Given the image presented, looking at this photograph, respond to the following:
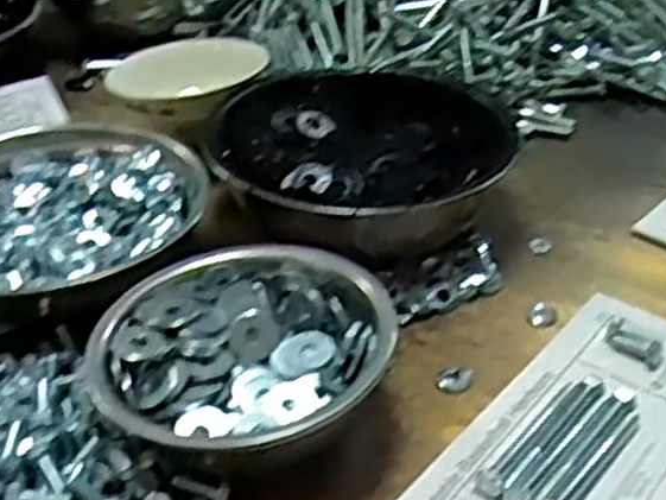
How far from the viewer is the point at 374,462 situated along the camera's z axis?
0.547m

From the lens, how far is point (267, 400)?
53.6 cm

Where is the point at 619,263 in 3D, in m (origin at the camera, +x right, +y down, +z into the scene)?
(0.219, 0.010, 0.712)

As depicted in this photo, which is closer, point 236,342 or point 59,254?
point 236,342

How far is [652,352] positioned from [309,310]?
0.230m

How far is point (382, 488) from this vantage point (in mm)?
531

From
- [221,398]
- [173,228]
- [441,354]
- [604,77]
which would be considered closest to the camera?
[221,398]

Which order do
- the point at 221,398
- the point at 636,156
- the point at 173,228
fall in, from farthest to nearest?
the point at 636,156, the point at 173,228, the point at 221,398

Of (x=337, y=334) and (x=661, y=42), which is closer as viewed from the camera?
(x=337, y=334)

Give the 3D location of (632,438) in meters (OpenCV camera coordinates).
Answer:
(0.178, 0.112, 0.552)

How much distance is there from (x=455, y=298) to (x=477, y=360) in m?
0.064

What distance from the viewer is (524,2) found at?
3.134 feet

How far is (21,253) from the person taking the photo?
64.8 centimetres

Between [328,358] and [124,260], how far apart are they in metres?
0.194

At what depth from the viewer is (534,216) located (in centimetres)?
77.9

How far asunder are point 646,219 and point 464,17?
11.29 inches

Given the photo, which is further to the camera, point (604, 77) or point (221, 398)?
point (604, 77)

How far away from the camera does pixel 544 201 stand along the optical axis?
0.794m

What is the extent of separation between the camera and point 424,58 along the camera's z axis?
35.19 inches

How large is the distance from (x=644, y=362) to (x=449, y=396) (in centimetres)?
13.4

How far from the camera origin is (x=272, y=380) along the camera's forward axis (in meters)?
0.553

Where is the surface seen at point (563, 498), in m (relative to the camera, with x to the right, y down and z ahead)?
(0.127, 0.137, 0.512)

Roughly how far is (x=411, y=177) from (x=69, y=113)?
1.178ft
